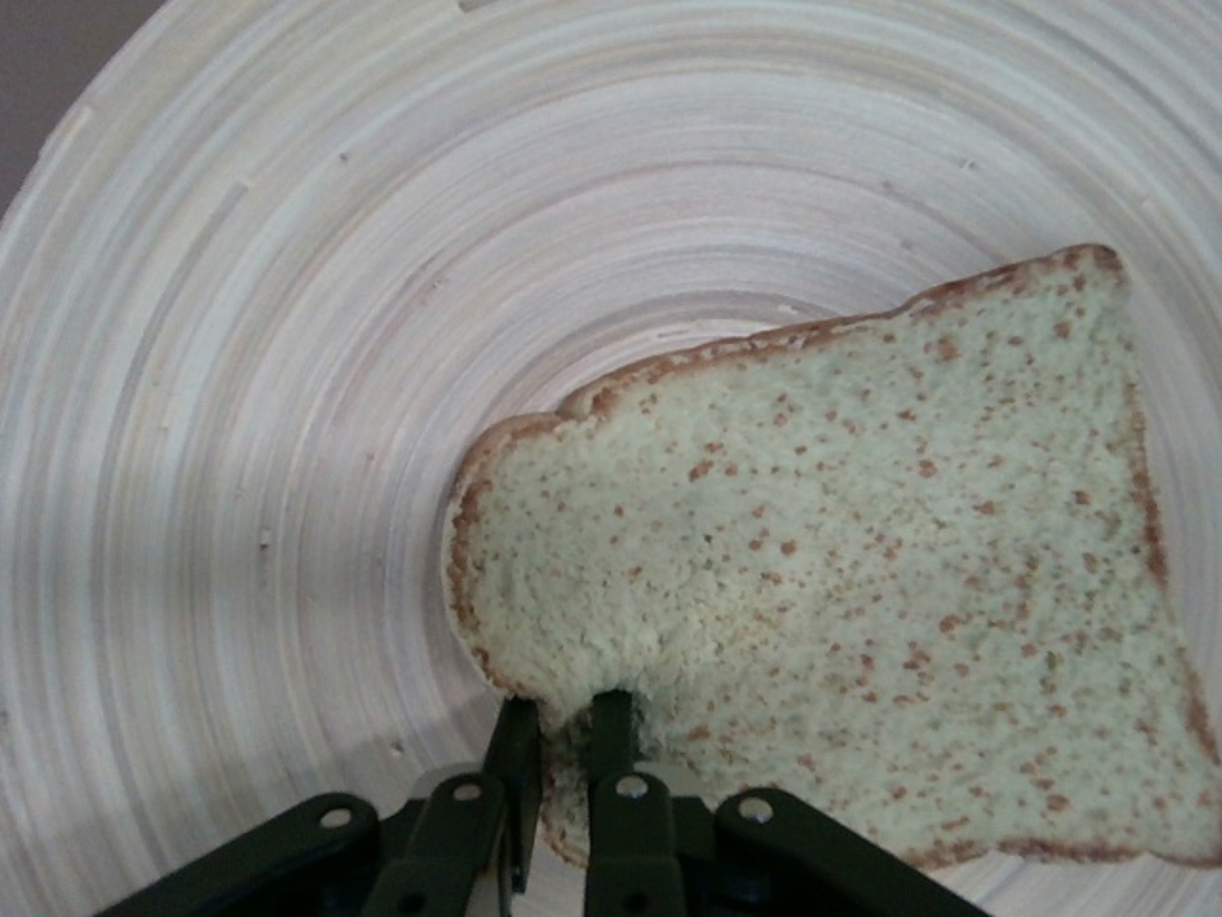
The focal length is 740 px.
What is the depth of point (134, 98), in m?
0.126
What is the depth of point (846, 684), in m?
0.144
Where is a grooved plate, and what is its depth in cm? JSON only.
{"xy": [251, 440], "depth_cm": 14.6}
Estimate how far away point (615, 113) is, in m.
0.143
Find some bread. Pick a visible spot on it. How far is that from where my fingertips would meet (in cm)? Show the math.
Where the fingertips would meet: at (567, 730), depth ≈ 16.4 cm
Bread: at (860, 575), depth ≈ 14.3 cm
Ahead = object depth - fingertip depth = 14.3 - 16.4 = -2.1 cm
Right of the fingertips ≈ 5.8 cm
Down from the fingertips ≈ -3.8 cm
Distance = sqrt(ahead^2 + right^2 + down^2) = sqrt((-2.1)^2 + 5.8^2 + (-3.8)^2) = 7.2 cm
